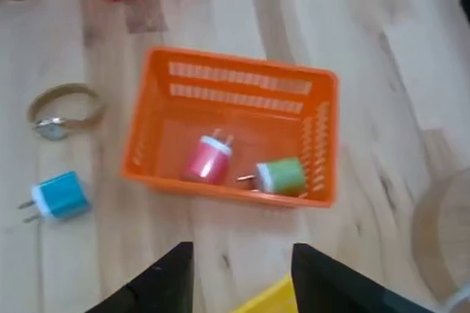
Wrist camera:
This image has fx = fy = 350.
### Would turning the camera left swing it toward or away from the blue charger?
toward

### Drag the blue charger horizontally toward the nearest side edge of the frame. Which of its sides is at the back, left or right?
right

